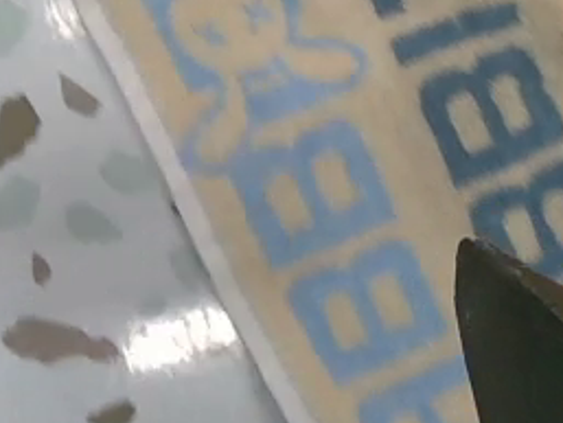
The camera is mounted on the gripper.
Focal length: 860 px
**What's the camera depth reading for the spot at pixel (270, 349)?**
Approximately 0.253 m.

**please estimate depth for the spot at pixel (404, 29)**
0.251 m, roughly.

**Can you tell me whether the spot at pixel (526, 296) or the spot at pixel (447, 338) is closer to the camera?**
It looks like the spot at pixel (526, 296) is nearer.

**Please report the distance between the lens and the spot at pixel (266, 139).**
I'd say 0.245 m.

